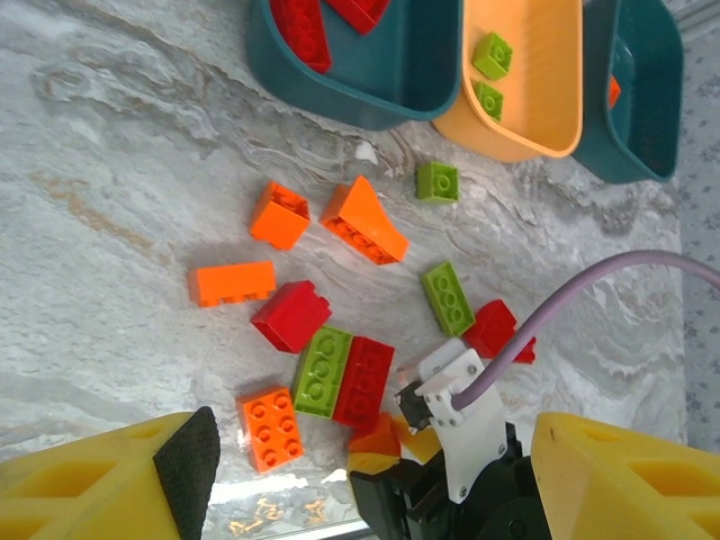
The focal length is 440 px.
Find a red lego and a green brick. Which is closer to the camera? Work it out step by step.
Red lego: at (290, 317), depth ≈ 28.8 cm
Green brick: at (441, 284), depth ≈ 39.3 cm
Depths: 28.8 < 39.3
Closer: red lego
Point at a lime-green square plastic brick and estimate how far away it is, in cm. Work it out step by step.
Pixel: (493, 53)
Edge pixels: (478, 44), (508, 70)
Apparent span = √((508 - 478)² + (70 - 44)²) = 40 px
Real span ≈ 3.9 cm
Depth = focal length × real span / apparent span = 440 × 3.9 / 40 = 42.9 cm
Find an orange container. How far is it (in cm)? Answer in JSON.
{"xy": [541, 123], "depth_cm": 46.3}
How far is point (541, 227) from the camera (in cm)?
49.0
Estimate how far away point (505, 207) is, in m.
0.46
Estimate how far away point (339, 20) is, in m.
0.36
